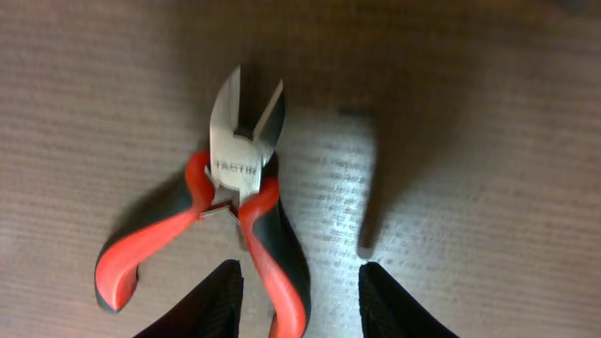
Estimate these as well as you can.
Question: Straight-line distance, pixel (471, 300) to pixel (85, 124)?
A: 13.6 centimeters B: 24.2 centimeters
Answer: A

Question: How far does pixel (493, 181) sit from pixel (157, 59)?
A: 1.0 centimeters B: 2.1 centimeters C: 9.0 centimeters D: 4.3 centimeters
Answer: C

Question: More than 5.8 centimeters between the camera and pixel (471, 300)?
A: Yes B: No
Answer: A

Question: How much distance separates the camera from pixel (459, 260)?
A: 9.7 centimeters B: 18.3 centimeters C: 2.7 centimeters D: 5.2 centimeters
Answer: A

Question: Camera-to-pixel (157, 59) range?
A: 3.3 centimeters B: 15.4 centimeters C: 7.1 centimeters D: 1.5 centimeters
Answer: C

